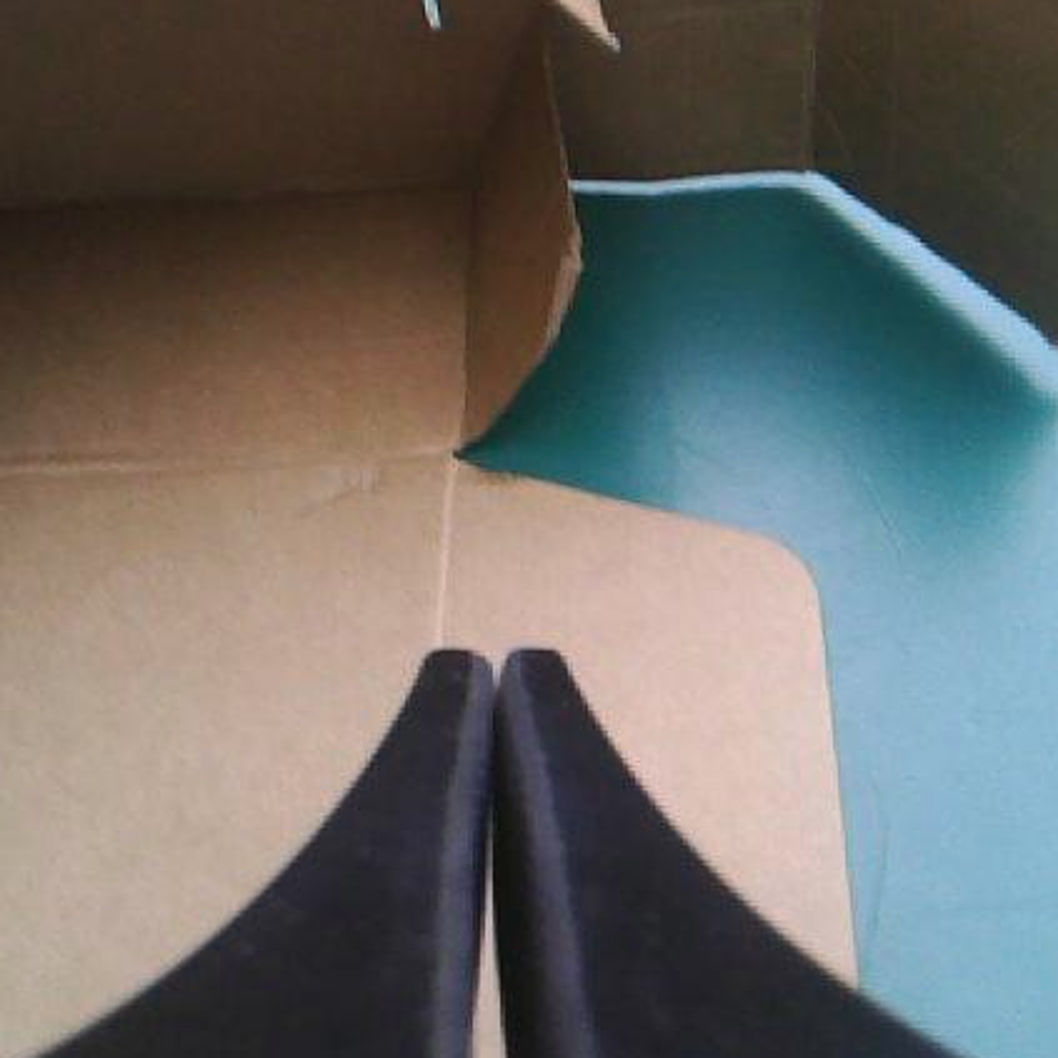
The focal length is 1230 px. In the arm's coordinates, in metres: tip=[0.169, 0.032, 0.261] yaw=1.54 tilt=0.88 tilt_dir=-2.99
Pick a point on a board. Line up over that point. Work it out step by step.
Board: pixel (58, 498)
Going straight down, the gripper lands at: (645, 935)
Error right in the picture ≈ -0.162 m
Error up in the picture ≈ 0.117 m
Picture right, in the arm's axes = (cos(yaw), sin(yaw)) = (cos(1.54), sin(1.54)) = (0.031, 1.000)
Picture up, in the arm's axes = (-sin(yaw), cos(yaw)) = (-1.000, 0.031)
Move = error right · picture right + error up · picture up = -0.162 · (0.031, 1.000) + 0.117 · (-1.000, 0.031) = (-0.122, -0.158) m
Goal = tip + move = (0.169, 0.032) + (-0.122, -0.158) = (0.047, -0.126) m
Distance to move = √((-0.122)² + (-0.158)²) = 0.200 m
Already lined up (within 0.02 m)? 0.200 ≥ 0.02, so no
